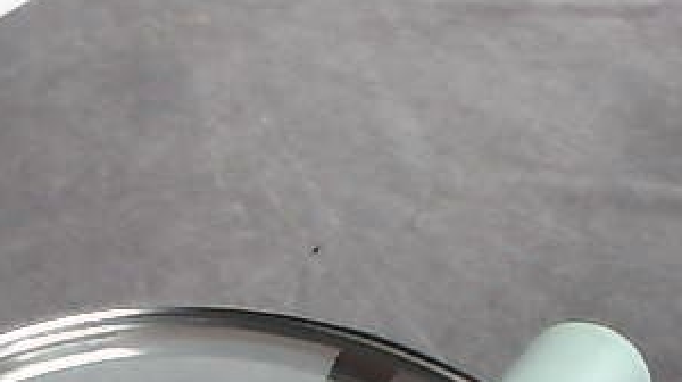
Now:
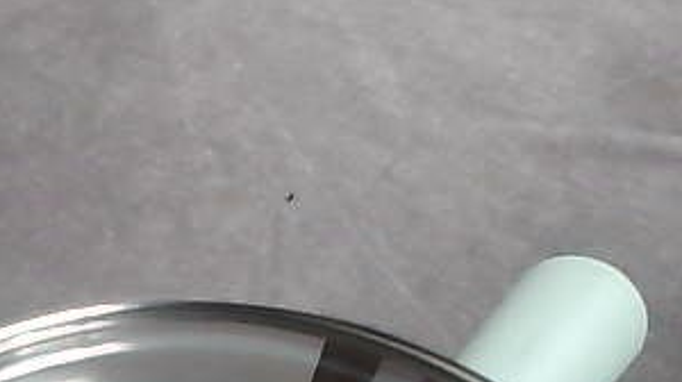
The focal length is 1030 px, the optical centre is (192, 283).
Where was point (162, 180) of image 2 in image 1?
[192, 233]
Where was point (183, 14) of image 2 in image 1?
[213, 69]
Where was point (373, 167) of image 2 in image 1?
[397, 219]
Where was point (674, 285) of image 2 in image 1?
out of view
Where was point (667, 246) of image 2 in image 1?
out of view
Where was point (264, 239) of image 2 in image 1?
[291, 291]
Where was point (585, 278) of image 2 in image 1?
[589, 345]
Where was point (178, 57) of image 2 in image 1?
[208, 112]
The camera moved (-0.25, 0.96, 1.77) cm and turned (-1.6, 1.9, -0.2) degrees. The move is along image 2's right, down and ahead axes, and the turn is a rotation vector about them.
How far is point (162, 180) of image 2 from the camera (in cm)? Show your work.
Same point in image 1: (192, 233)
Lens distortion: small
With the camera's turn undone = (192, 233) rotated by (1.6, -1.9, 0.2) degrees = (158, 204)
Parallax in y = 204 - 180 = 24 px
Pixels from centre = 204 - 283 = -79 px
Depth = (focal length * move down - pixels from centre * move ahead) / parallax = (1030 * 0.96 - (-79) * 1.77) / 24 = (988.8 - (-139.83)) / 24 = 1128.63 / 24 = 47.0 cm
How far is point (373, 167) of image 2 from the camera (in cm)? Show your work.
Same point in image 1: (397, 219)
Lens distortion: small
With the camera's turn undone = (397, 219) rotated by (1.6, -1.9, 0.2) degrees = (362, 191)
Parallax in y = 191 - 167 = 24 px
Pixels from centre = 191 - 283 = -92 px
Depth = (focal length * move down - pixels from centre * move ahead) / parallax = (1030 * 0.96 - (-92) * 1.77) / 24 = (988.8 - (-162.84)) / 24 = 1151.64 / 24 = 48.0 cm
